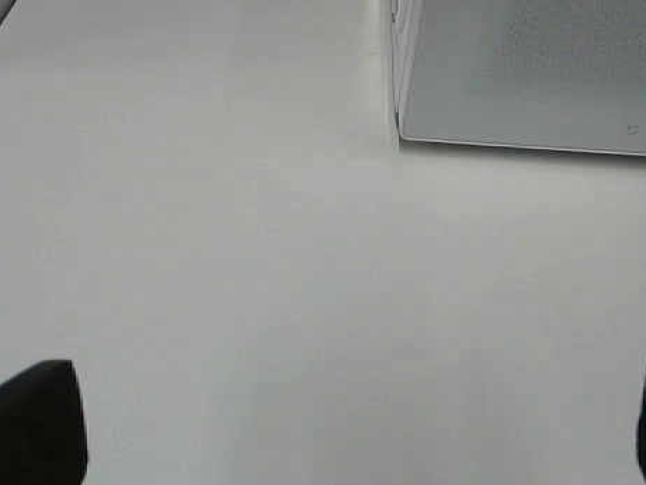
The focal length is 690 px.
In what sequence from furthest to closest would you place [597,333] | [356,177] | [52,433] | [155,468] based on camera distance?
[356,177] → [597,333] → [155,468] → [52,433]

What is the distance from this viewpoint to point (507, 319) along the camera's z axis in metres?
0.416

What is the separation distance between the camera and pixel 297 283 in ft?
1.427

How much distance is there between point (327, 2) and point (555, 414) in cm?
43.2

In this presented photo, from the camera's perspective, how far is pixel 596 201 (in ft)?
1.573

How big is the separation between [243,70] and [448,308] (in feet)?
0.907

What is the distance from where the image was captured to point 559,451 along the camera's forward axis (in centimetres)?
36.4

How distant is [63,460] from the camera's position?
0.115 metres

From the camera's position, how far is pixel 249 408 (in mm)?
380

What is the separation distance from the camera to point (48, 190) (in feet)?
1.589

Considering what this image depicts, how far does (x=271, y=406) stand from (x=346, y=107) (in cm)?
26.0

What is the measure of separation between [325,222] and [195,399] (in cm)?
14.7

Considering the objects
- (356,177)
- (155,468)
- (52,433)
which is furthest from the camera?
(356,177)

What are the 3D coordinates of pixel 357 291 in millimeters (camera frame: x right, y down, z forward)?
(21, 31, 431)

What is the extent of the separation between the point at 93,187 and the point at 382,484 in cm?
28.0

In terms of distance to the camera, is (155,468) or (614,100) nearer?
(155,468)

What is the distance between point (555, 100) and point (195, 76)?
0.284 meters

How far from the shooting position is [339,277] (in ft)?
1.436

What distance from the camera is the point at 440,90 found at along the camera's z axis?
460 millimetres

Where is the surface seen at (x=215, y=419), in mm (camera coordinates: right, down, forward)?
(-57, 94, 376)

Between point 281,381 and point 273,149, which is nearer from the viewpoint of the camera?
point 281,381

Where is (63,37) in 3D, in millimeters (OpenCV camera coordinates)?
(-217, -173, 600)

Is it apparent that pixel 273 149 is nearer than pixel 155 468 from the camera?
No
